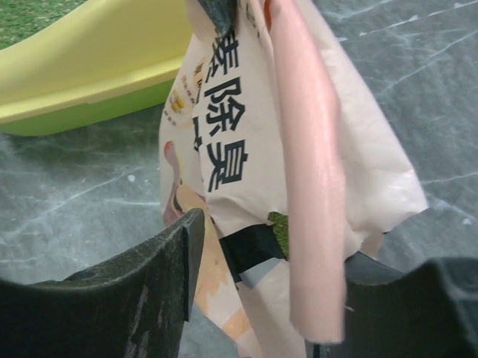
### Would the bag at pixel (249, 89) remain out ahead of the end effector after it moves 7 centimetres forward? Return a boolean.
False

